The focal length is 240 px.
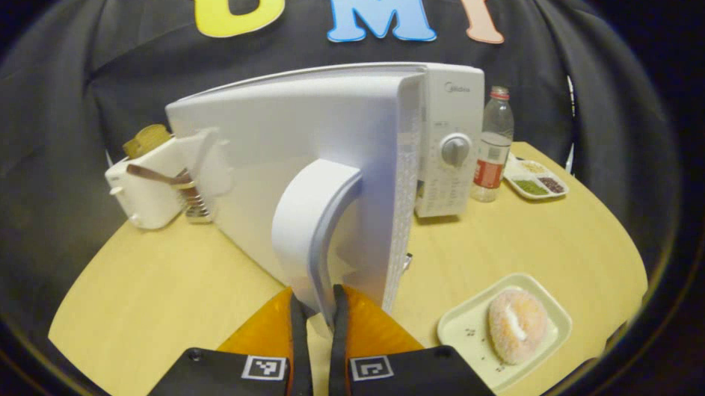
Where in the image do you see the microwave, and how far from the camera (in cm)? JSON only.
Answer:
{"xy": [320, 157], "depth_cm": 10.3}

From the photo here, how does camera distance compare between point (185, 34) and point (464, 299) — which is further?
point (185, 34)

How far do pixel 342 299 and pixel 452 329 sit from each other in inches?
8.03

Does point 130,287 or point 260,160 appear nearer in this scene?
point 260,160

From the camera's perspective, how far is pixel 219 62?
544 mm

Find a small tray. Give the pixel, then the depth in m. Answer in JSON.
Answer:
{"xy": [466, 329], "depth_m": 0.225}

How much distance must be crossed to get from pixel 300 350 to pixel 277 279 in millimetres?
221

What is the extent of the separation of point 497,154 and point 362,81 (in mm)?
380

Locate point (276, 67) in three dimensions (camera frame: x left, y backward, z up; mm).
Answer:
(221, -611, 462)

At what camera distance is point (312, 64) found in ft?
2.069

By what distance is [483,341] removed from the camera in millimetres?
204

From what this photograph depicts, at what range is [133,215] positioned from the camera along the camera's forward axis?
0.340 metres

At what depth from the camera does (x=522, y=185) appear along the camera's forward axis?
42.0 cm

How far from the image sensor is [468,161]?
30.6 cm

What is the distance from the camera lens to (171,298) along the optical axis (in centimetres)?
24.8

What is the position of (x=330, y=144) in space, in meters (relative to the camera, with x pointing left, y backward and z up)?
(0.009, -0.096, 0.025)

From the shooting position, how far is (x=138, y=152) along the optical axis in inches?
13.92

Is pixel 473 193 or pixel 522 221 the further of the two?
pixel 473 193

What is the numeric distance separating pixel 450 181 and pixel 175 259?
1.544 feet
